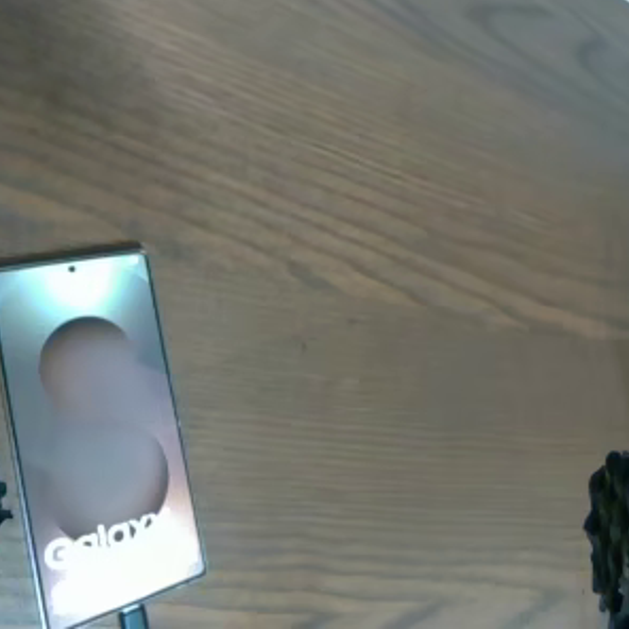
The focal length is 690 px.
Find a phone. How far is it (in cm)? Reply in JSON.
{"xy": [109, 515], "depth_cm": 32.0}
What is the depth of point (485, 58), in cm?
54.6
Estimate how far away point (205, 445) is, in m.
0.355
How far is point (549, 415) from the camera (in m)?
0.503
